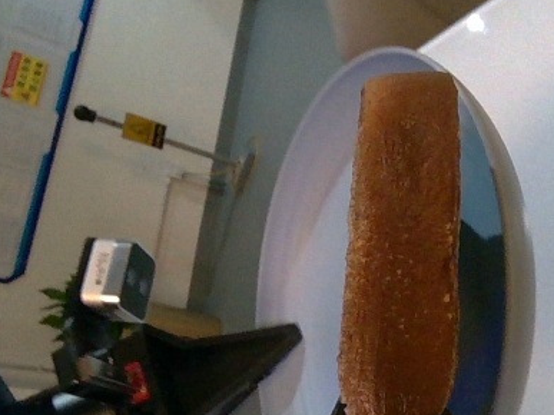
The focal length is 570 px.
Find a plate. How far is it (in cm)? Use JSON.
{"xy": [304, 246], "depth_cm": 29.4}
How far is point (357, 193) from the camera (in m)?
0.097
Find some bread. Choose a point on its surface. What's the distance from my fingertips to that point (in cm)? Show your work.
Where the fingertips would meet: pixel (385, 395), depth ≈ 10.0 cm
Bread: pixel (400, 324), depth ≈ 8.6 cm
Forward = object depth − fingertip depth = 8.6 − 10.0 = -1.4 cm
Right of the fingertips ≈ 0.1 cm
Down from the fingertips ≈ -1.4 cm
Distance = √(forward² + right² + down²) = √((-1.4)² + 0.1² + (-1.4)²) = 2.0 cm
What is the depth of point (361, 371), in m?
0.085
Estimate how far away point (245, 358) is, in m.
0.284
